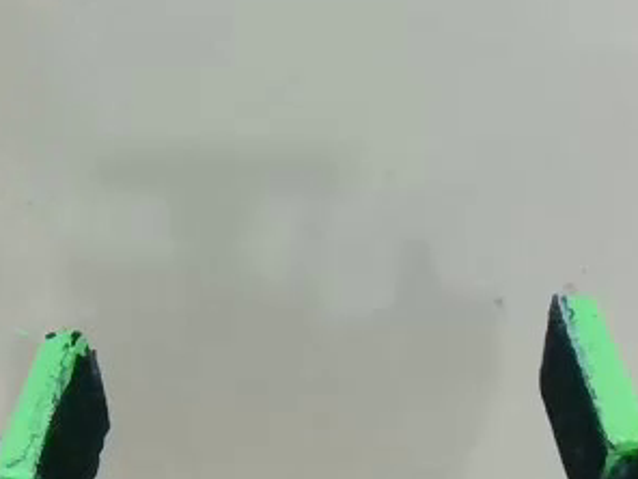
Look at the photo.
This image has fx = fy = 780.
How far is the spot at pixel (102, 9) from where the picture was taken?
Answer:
24.7 cm.
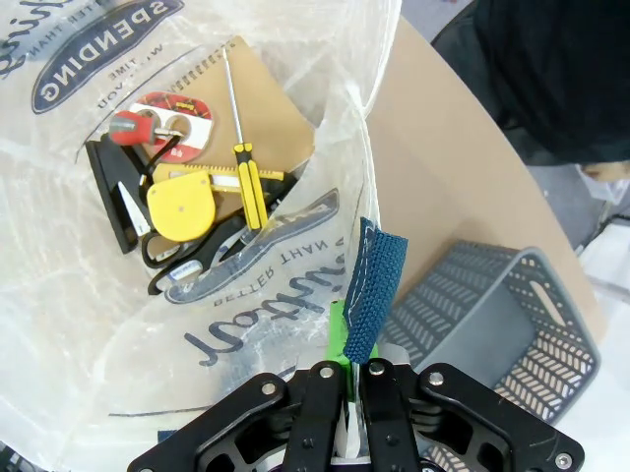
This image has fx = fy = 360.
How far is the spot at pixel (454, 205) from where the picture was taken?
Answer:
39.3 cm.
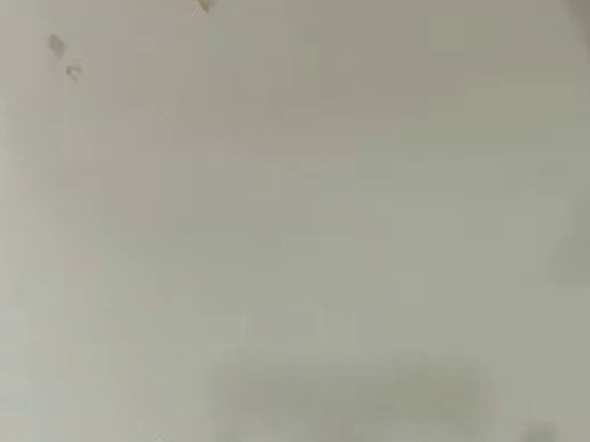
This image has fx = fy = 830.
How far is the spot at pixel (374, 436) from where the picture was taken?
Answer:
25.3 cm.
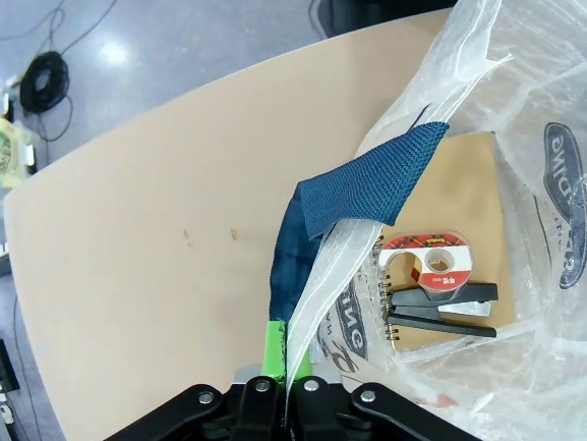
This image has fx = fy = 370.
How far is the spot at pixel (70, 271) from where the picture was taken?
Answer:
43.7 cm.
